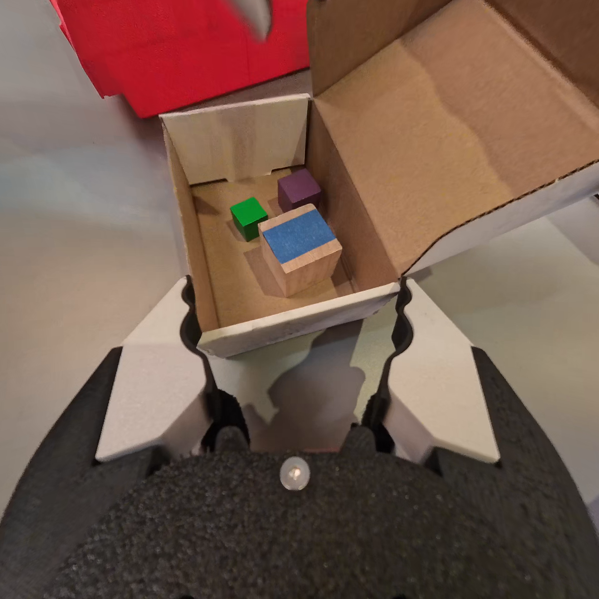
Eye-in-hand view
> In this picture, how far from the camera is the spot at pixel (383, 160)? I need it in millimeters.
roughly 147mm
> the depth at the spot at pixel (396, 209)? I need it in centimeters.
roughly 13.8cm
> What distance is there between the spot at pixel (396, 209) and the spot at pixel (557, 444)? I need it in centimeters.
roughly 17.5cm
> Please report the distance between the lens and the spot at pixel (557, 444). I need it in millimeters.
roughly 154mm
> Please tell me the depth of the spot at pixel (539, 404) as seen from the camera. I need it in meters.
roughly 0.162m
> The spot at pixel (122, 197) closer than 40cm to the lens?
yep
